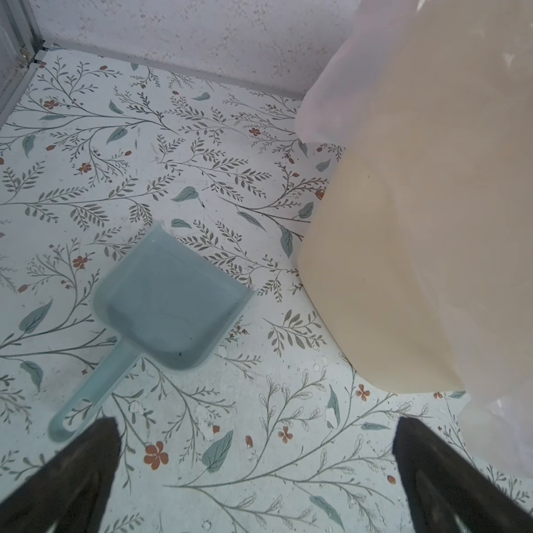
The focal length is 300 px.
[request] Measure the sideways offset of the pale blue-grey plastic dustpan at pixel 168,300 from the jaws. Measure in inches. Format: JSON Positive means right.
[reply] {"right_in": -3.3}
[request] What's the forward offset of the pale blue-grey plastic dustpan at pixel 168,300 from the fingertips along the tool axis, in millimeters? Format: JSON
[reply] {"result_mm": 186}
